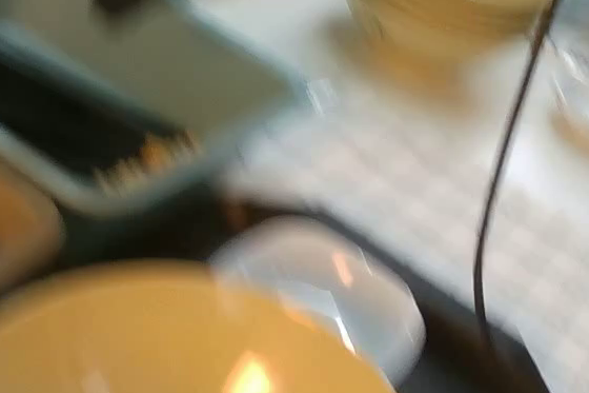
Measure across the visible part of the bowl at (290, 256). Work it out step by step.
Real size ≈ 14.2 cm
Opposite edges: (243, 234), (422, 344)
Size in pixels = √((422 - 243)² + (344 - 234)²) = 210 px
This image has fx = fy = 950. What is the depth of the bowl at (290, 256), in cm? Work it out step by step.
Depth = focal length · real size / size in pixels = 950 · 14.2 / 210 = 64.2 cm
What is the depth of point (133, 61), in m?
0.738
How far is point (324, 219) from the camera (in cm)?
69.4
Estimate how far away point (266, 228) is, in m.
0.661
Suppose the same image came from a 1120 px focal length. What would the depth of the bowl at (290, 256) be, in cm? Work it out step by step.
Depth = focal length · real size / size in pixels = 1120 · 14.2 / 210 = 75.7 cm
